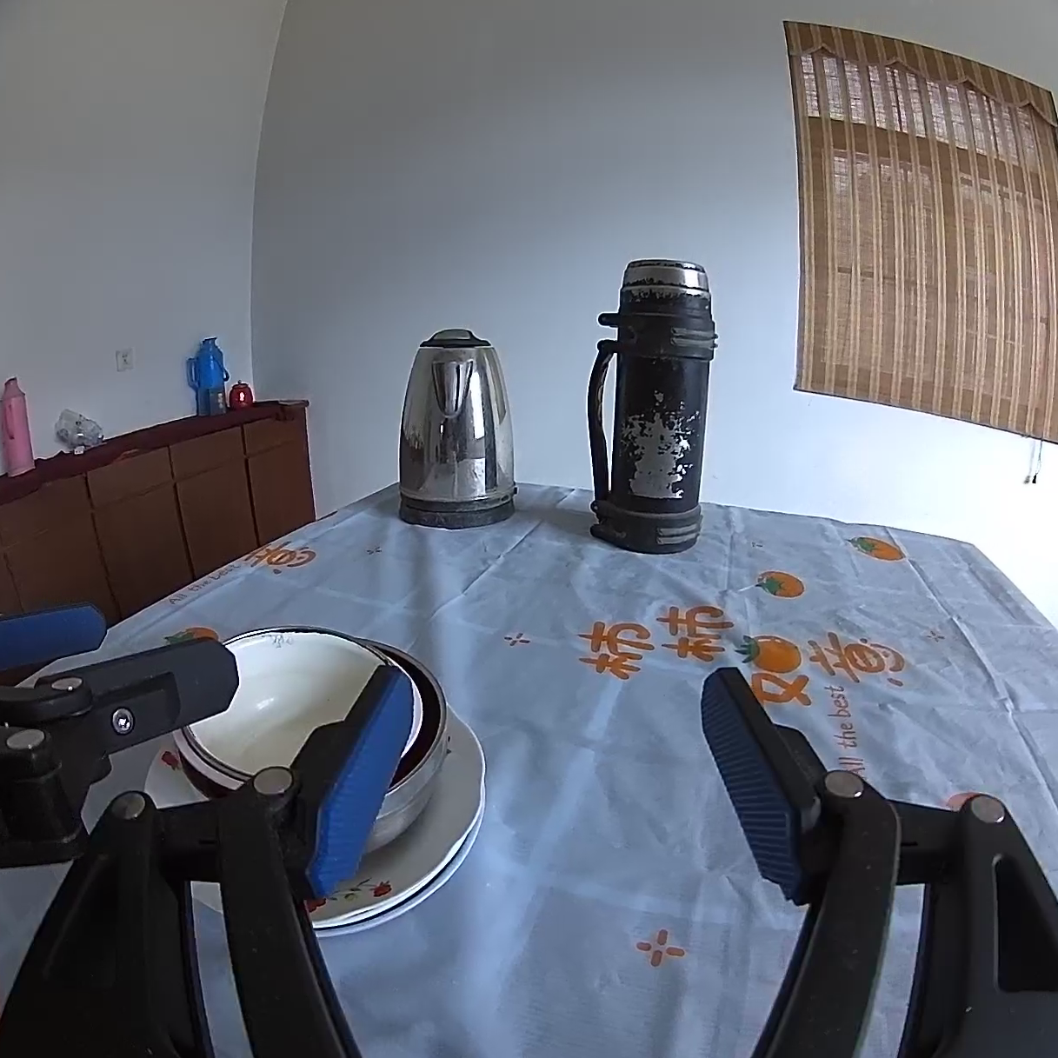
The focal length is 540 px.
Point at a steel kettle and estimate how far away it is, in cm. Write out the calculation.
Position in the image: (454, 433)
Edge pixels: (401, 429), (510, 429)
Size in the image = 510 - 401 = 109 px
Actual size: about 14.4 cm
Distance from the camera = focal length * actual size / size in the image = 540 * 14.4 / 109 = 71.3 cm
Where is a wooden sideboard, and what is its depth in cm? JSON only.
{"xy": [116, 527], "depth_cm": 146.9}
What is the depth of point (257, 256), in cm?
220.2
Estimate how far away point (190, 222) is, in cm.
180.6
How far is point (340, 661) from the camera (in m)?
0.243
